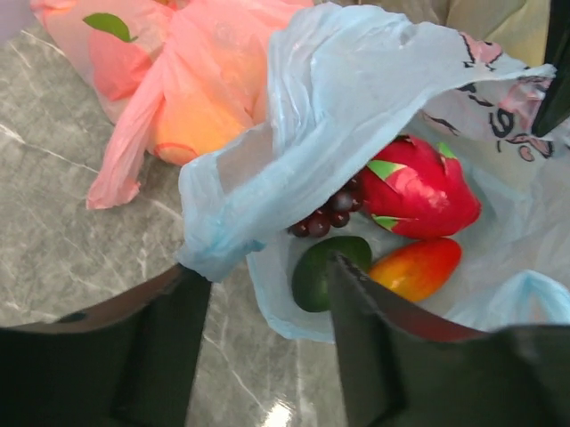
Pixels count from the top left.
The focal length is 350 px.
Operator: Suppose a gust pushed the dark green fruit near (317,276) leftward in the camera's view. Would that bring it nearer to the orange fruit near (418,267) side to side?
Robot: no
Operator: Should a rope on the orange fruit near (418,267) be pulled leftwards to centre it in the frame?
Robot: yes
Operator: Rotating the image by a full turn, which half holds the red dragon fruit near (418,191), right or left?
Robot: right
Operator: Would light from a torch held at the red dragon fruit near (418,191) have to travel right or left across the picture to reach the dark green fruit near (317,276)?
Robot: left
